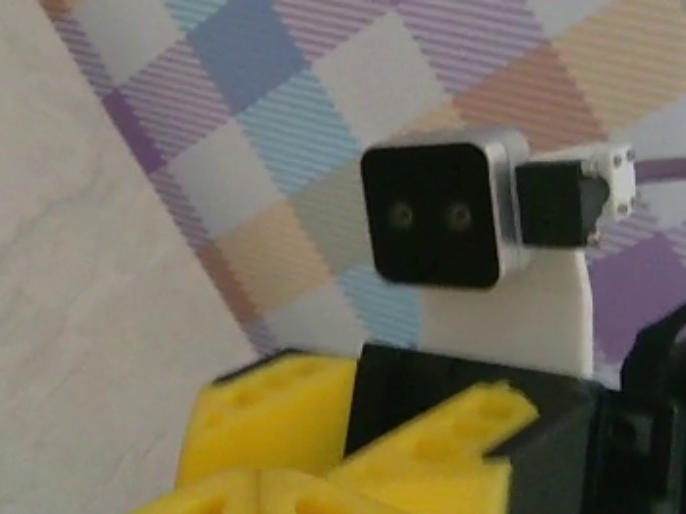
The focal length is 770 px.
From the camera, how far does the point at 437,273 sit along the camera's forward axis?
218 millimetres

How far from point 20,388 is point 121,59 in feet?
1.210

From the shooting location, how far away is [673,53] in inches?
23.17

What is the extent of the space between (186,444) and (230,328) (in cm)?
51.8

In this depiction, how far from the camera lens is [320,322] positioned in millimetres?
738

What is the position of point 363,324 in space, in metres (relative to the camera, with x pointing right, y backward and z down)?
(0.018, -0.728, 0.062)

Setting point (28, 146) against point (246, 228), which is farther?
point (246, 228)

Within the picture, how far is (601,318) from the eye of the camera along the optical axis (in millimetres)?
669

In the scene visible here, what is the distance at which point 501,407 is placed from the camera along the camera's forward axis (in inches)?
6.78

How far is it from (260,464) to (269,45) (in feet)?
1.781

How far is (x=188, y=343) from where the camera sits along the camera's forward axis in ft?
2.019

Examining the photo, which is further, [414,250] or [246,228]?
[246,228]

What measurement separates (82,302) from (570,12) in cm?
42.5

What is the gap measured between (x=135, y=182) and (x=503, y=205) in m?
0.498

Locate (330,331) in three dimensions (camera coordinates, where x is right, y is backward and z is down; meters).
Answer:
(-0.014, -0.739, 0.071)

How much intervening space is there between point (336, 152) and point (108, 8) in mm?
258

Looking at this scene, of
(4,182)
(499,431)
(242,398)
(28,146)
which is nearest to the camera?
(499,431)

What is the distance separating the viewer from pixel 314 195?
699mm

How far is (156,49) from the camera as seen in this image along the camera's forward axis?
694mm

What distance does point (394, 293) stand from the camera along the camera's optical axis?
27.90 inches

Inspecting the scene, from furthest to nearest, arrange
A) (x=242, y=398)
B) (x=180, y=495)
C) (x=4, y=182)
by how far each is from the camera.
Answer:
1. (x=4, y=182)
2. (x=242, y=398)
3. (x=180, y=495)

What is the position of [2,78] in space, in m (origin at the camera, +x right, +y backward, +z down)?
(-0.263, -0.561, -0.138)

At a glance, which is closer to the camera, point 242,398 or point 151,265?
point 242,398
